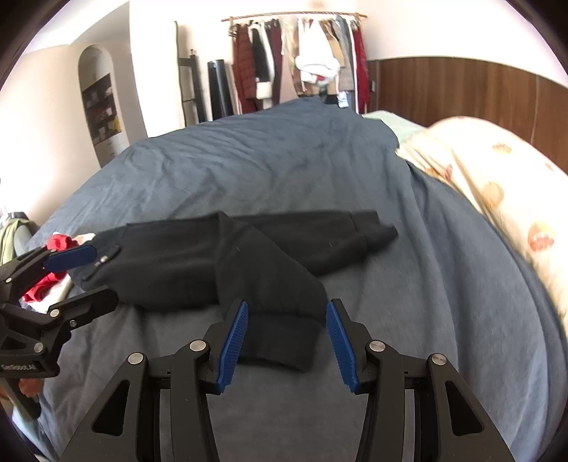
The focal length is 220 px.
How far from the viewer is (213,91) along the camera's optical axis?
135.7cm

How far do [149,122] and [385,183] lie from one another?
84.27 inches

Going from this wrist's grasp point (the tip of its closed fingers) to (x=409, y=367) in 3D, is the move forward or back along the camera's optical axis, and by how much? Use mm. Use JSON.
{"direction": "back", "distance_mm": 64}

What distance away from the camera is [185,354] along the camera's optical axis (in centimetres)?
6.7

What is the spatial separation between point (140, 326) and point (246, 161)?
0.49 meters

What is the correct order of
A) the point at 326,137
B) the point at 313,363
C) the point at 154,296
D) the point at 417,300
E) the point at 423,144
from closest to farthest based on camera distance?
1. the point at 313,363
2. the point at 417,300
3. the point at 154,296
4. the point at 423,144
5. the point at 326,137

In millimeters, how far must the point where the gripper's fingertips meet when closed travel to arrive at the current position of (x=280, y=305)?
69

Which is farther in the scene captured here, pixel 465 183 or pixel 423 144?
pixel 423 144

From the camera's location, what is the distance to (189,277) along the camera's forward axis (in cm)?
23.9

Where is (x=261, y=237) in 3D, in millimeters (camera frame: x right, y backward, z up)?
(-29, -252, 8)

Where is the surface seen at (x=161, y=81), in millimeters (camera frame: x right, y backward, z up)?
(-1086, -1273, 1402)

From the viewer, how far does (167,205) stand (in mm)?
422

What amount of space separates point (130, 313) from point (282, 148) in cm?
57.3

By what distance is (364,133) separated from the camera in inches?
22.03

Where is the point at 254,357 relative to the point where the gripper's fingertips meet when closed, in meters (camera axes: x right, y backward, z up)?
(-0.029, -0.041, -0.061)

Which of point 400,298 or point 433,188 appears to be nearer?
point 400,298

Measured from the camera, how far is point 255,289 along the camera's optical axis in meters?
0.21

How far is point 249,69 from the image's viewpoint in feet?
3.42

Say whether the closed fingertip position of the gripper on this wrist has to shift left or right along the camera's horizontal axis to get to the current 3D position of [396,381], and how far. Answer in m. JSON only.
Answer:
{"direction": "right", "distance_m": 0.034}

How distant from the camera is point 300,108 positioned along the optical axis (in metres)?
1.08

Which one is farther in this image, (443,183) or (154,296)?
(443,183)

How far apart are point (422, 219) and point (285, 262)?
0.649ft

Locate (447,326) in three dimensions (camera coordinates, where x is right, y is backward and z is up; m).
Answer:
(0.154, -0.157, -0.079)

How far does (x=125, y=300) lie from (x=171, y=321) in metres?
0.07

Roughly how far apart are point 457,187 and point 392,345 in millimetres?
341

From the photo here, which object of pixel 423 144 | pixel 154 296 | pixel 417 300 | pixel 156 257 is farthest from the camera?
pixel 423 144

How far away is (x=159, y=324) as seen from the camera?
20.8 cm
